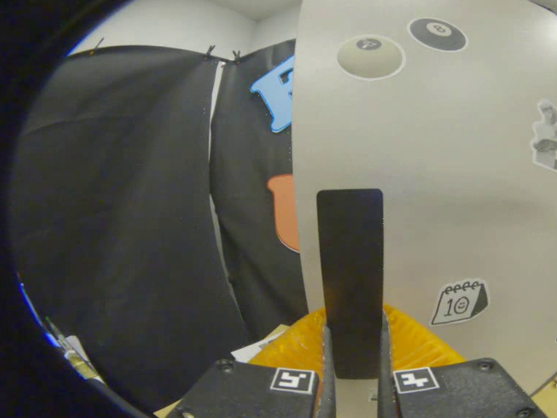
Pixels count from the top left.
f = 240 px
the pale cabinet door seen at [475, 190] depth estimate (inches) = 5
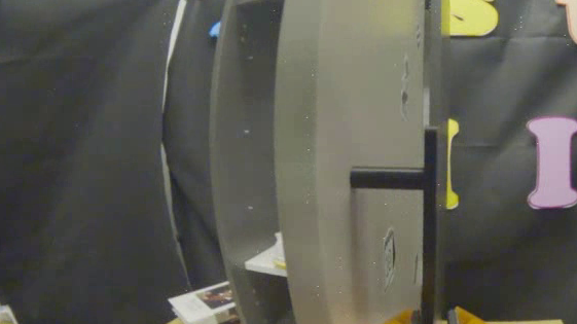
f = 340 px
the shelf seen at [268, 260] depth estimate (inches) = 25
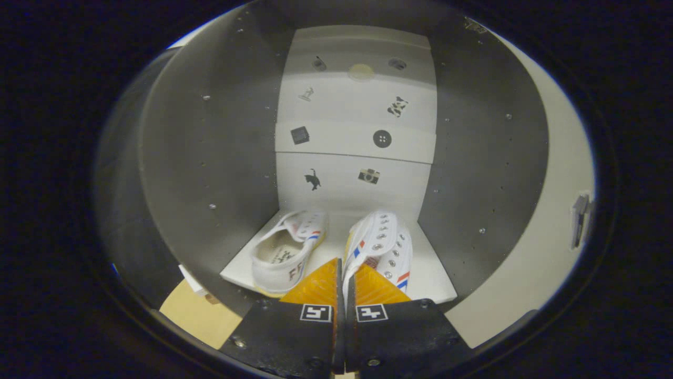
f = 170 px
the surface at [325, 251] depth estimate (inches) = 11
